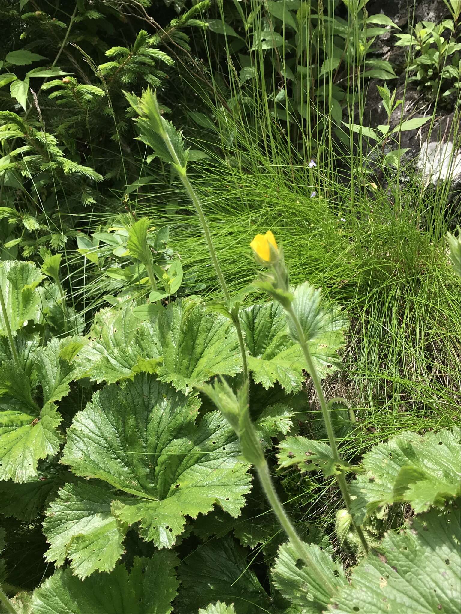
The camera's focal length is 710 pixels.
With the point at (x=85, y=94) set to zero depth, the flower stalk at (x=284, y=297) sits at -308 mm.
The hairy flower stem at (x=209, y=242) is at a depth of 442 mm.
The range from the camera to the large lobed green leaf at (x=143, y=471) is 476 mm.
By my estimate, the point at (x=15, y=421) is 516 mm from the camera.
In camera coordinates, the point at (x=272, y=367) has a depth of 494 mm.
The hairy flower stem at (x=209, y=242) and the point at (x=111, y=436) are 151 mm apart.
